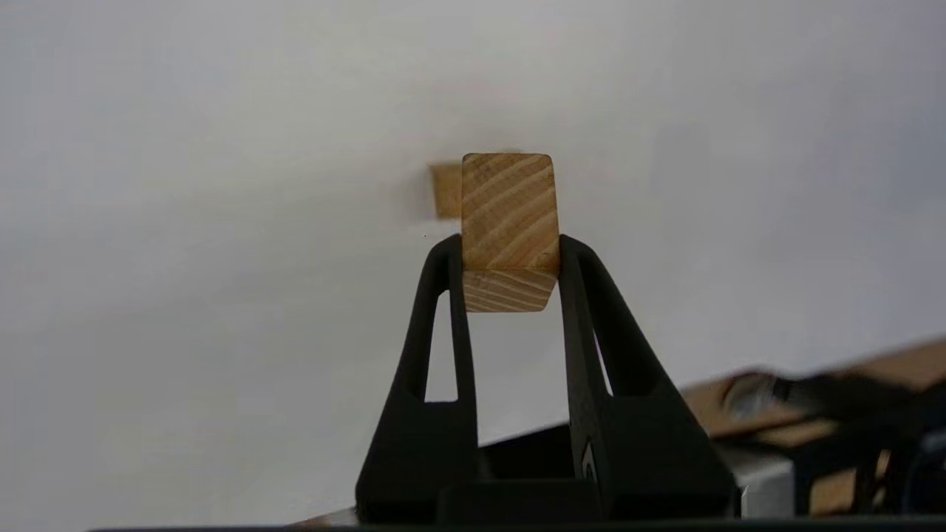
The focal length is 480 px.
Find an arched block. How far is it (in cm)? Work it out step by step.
Position in the image: (446, 191)
Edges: (444, 163), (451, 220)
Span in pixels = sqrt((451 - 444)^2 + (220 - 163)^2) = 57 px
True span: about 3.7 cm
Depth = focal length * true span / span in pixels = 480 * 3.7 / 57 = 31.2 cm
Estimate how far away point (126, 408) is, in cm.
33.2
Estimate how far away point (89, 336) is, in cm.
31.3
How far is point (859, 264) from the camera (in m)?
0.404
